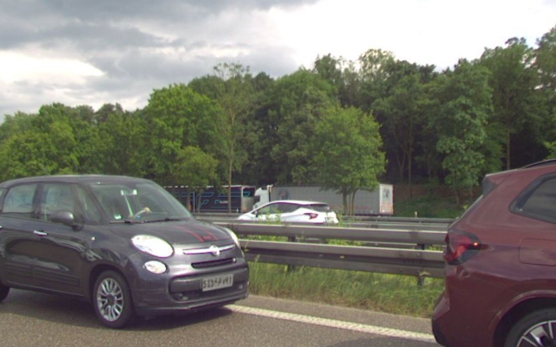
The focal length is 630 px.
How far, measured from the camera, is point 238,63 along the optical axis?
2088 inches

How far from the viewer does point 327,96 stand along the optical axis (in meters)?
80.1

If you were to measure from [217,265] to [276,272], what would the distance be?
7.13ft

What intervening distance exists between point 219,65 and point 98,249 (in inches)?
1835

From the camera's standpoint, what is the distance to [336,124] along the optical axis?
4464 centimetres

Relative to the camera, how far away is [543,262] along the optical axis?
395cm

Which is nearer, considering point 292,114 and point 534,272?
point 534,272

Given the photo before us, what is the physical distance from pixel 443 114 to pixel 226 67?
940 inches

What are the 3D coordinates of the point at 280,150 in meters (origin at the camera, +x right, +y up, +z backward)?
(0.14, 2.64, -73.03)

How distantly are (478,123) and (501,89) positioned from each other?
1143cm

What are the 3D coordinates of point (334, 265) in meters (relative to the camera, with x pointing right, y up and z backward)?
(0.72, -1.17, -8.30)

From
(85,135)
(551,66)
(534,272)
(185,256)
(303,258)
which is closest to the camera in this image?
(534,272)

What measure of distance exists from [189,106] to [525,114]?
1626 inches

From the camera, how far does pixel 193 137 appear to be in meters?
53.6

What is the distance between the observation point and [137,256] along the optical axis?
6349 millimetres

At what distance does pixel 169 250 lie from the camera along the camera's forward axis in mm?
6553

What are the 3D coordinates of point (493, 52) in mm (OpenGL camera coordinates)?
(23421, 12960, -70790)

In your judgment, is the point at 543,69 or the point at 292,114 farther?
the point at 292,114

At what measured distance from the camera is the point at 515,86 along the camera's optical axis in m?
75.5

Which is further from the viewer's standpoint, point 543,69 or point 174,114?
point 543,69

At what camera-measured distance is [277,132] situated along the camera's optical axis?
245ft

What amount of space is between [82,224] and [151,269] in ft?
3.55

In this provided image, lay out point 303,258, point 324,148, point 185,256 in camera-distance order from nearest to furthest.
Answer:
point 185,256
point 303,258
point 324,148
